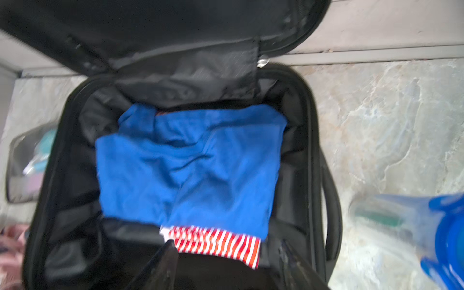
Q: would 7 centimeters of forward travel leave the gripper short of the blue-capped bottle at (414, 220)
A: no
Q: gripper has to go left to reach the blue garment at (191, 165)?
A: yes
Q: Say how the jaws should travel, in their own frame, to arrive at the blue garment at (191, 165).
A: left by 4.8 centimeters, down by 4.0 centimeters, forward by 15.7 centimeters
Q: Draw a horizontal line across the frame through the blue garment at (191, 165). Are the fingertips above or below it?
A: below
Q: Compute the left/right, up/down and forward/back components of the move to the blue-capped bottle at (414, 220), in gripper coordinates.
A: right by 18.8 centimeters, down by 3.6 centimeters, forward by 5.2 centimeters
